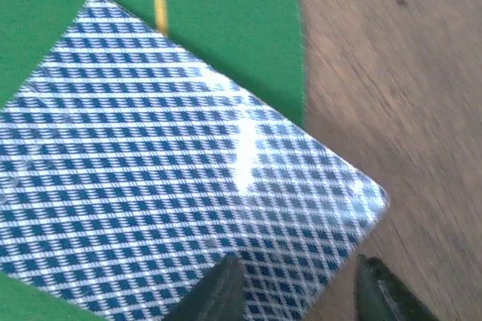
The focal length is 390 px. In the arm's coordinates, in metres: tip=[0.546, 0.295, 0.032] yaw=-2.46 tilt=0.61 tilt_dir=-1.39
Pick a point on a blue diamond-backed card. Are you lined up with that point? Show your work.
Blue diamond-backed card: at (134, 167)
Where the gripper would land if lowered straight down: (297, 277)
Gap right in the picture ~ -0.040 m
Gap up in the picture ~ 0.027 m
Picture right, in the arm's axes = (cos(yaw), sin(yaw)) = (cos(-2.46), sin(-2.46)) = (-0.777, -0.630)
Picture up, in the arm's axes = (-sin(yaw), cos(yaw)) = (0.630, -0.777)
Move = gap right * picture right + gap up * picture up = -0.040 * (-0.777, -0.630) + 0.027 * (0.630, -0.777) = (0.048, 0.004) m
Goal = tip + move = (0.546, 0.295) + (0.048, 0.004) = (0.594, 0.299) m
Distance to move = sqrt(0.048**2 + 0.004**2) = 0.048 m
Lined up (within 0.02 m)? 0.048 >= 0.02, so no
